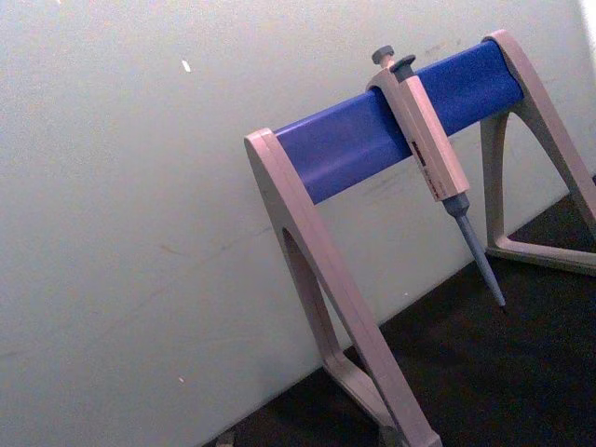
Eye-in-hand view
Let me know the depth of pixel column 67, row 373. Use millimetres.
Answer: Somewhere near 355mm.
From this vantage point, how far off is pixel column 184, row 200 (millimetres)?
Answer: Depth: 364mm.
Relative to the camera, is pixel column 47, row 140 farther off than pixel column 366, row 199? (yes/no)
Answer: No.
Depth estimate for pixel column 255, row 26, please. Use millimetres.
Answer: 357mm, roughly.
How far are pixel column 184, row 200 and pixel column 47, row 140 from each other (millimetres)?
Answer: About 126mm.
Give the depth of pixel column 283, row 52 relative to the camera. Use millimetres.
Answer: Estimated at 370mm.
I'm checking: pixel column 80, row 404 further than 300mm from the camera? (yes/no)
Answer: Yes.
